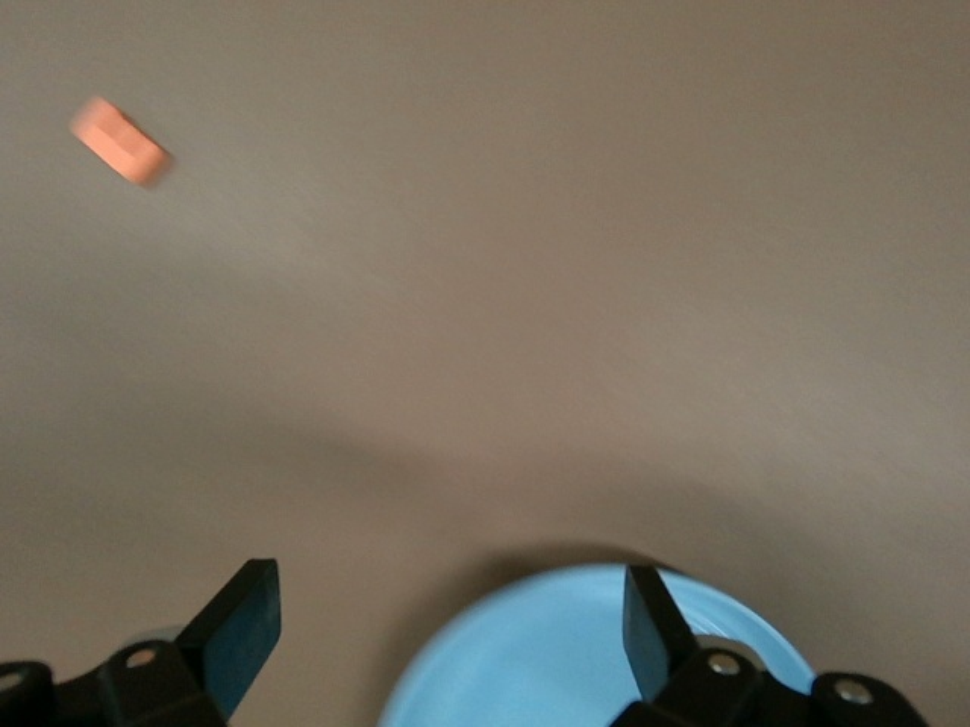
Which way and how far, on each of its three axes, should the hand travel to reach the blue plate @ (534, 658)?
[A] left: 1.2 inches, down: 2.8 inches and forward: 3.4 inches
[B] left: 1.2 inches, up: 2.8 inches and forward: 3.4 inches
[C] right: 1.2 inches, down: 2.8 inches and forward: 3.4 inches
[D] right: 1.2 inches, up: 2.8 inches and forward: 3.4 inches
C
